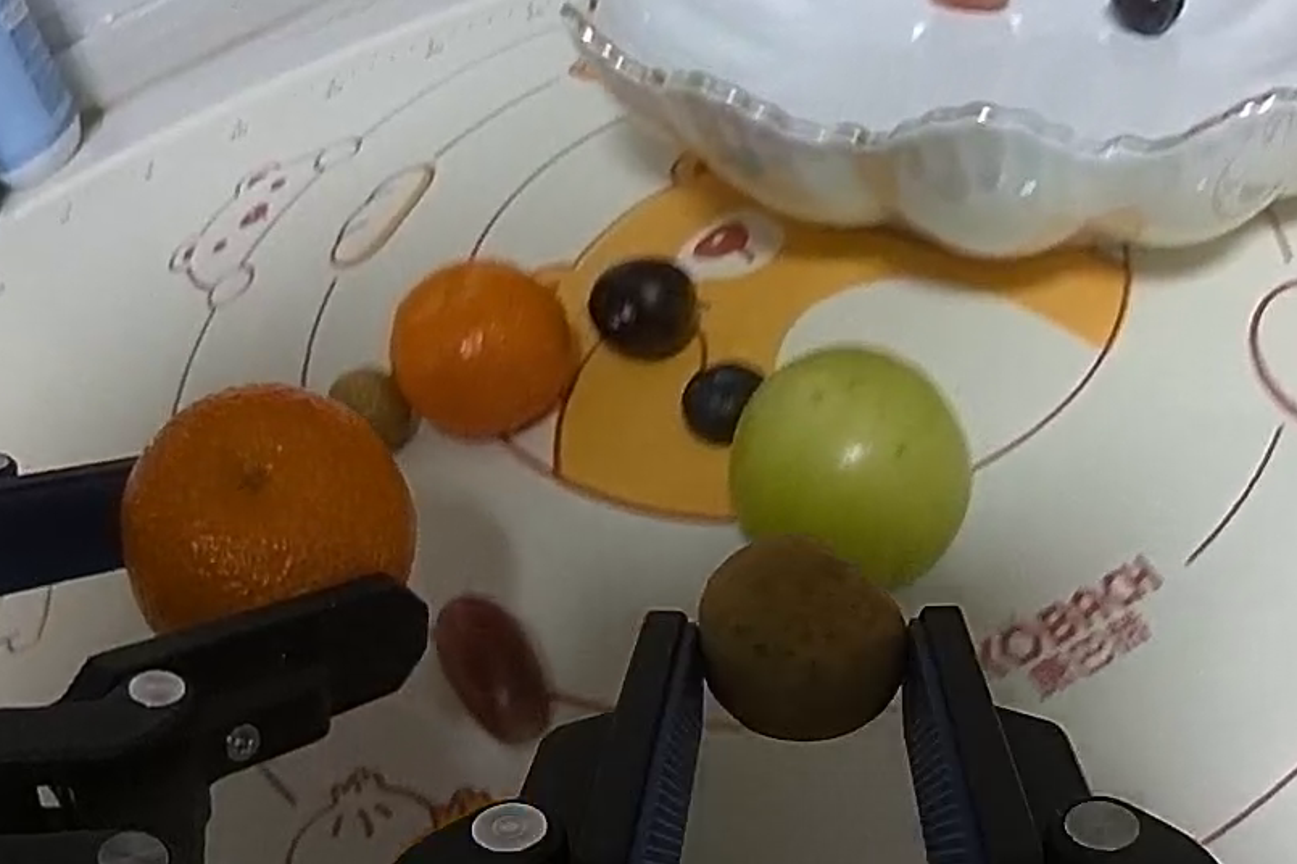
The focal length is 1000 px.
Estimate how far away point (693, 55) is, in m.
0.326
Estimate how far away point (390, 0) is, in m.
0.467
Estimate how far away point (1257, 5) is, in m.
0.326
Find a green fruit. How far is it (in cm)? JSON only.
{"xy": [851, 458], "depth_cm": 17.9}
